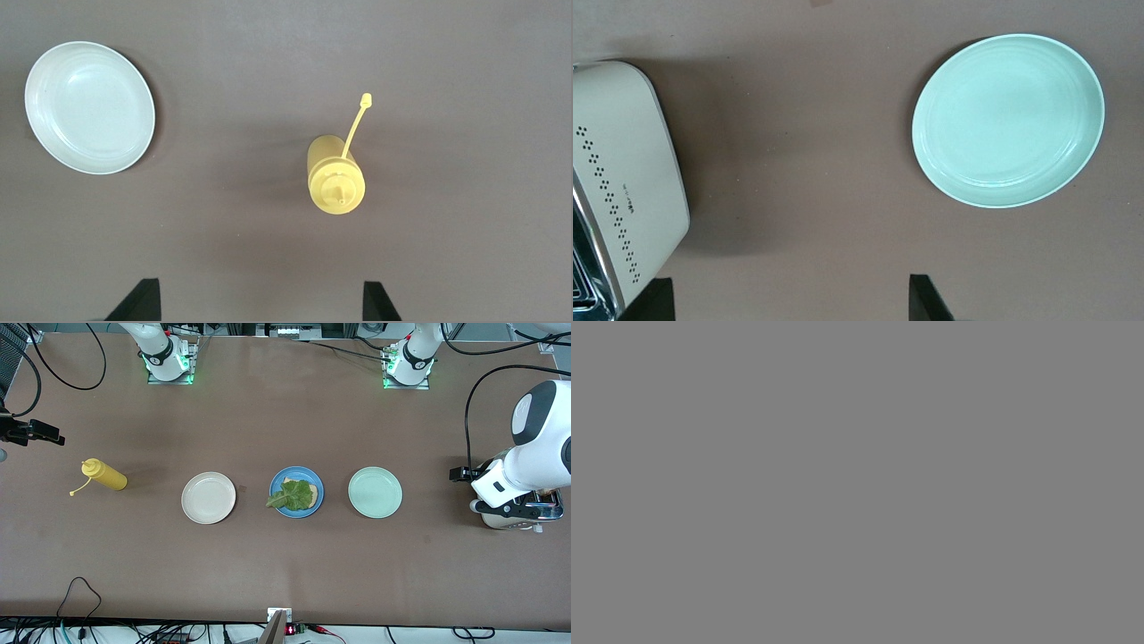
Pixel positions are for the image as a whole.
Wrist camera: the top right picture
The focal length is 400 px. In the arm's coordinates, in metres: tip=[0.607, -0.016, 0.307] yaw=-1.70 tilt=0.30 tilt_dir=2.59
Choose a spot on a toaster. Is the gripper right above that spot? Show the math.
Toaster: at (586, 192)
Spot straight below the gripper: (843, 91)
Error right in the picture ≈ -0.210 m
Error up in the picture ≈ -0.045 m
Picture right, in the arm's axes = (cos(yaw), sin(yaw)) = (cos(-1.70), sin(-1.70)) = (-0.129, -0.992)
Picture up, in the arm's axes = (-sin(yaw), cos(yaw)) = (0.992, -0.129)
Move = error right × picture right + error up × picture up = -0.210 × (-0.129, -0.992) + (-0.045) × (0.992, -0.129) = (-0.018, 0.214) m
New position = tip + move = (0.607, -0.016) + (-0.018, 0.214) = (0.589, 0.198) m
Distance to move = √((-0.018)² + 0.214²) = 0.215 m
Lined up (within 0.02 m)? 0.215 ≥ 0.02, so no
